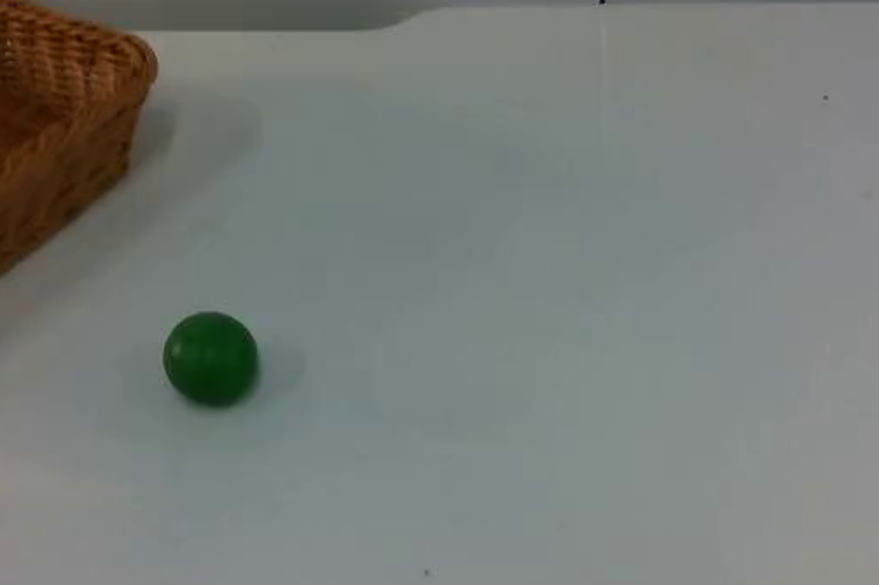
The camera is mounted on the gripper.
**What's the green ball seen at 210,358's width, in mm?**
My estimate is 44 millimeters.

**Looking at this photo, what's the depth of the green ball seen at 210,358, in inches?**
The depth is 19.3 inches.

